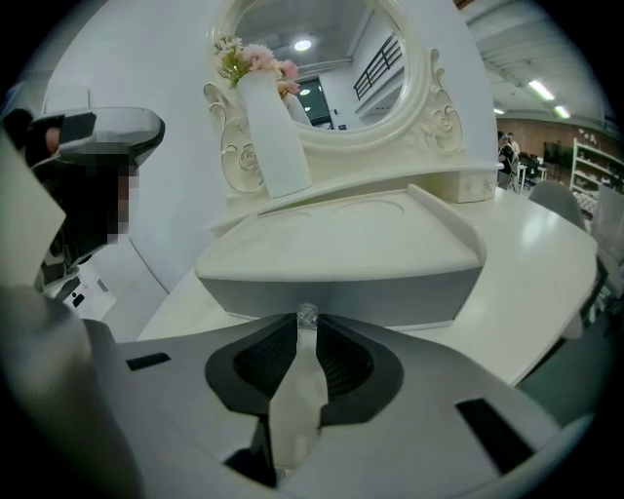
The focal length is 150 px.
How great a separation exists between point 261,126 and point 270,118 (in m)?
0.022

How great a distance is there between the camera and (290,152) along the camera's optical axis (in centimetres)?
23.0

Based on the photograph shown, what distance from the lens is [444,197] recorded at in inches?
10.25

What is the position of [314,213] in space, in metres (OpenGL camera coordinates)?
(0.002, 0.039, -0.171)

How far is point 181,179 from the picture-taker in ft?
1.019

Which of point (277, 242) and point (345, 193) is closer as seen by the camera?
point (277, 242)

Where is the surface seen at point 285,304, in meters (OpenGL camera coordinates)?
(-0.025, -0.052, -0.127)

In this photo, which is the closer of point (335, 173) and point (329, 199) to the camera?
point (329, 199)

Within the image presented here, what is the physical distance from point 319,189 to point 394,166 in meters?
0.205

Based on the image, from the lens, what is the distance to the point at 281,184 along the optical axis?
257 mm

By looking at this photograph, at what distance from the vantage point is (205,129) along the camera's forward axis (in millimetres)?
254

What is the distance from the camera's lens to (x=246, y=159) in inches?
11.31

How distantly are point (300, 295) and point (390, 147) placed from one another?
0.368 meters

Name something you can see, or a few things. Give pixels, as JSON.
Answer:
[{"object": "drawer knob", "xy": [308, 315]}, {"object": "worktop drawer", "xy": [341, 284]}]

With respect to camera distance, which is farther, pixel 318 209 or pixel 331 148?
pixel 331 148

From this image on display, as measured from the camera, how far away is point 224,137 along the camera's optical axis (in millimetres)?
266

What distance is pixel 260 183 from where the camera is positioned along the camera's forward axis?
32.8 cm

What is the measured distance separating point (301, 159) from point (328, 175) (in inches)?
3.76
